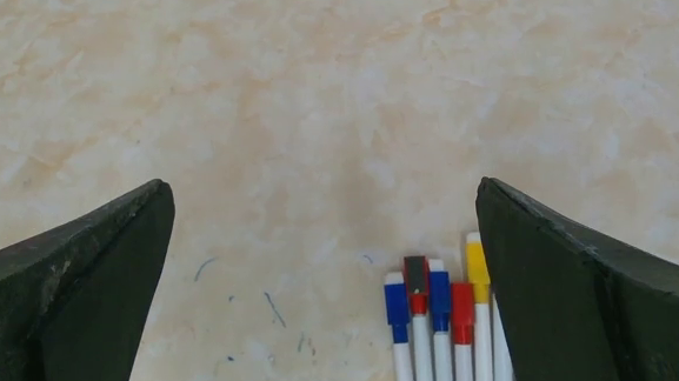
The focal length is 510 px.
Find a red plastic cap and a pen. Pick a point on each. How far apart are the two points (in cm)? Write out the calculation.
Red plastic cap: pixel (464, 319), depth ≈ 29.1 cm
Pen: pixel (398, 313), depth ≈ 29.9 cm
Gap in the image plane ≈ 3.7 cm
Depth gap = 29.9 − 29.1 = 0.8 cm
Distance = √(gap in the image plane² + depth gap²) = √(3.7² + 0.8²) = 3.8 cm
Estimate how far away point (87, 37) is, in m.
0.42
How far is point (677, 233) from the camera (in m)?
0.31
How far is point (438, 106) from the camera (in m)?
0.36
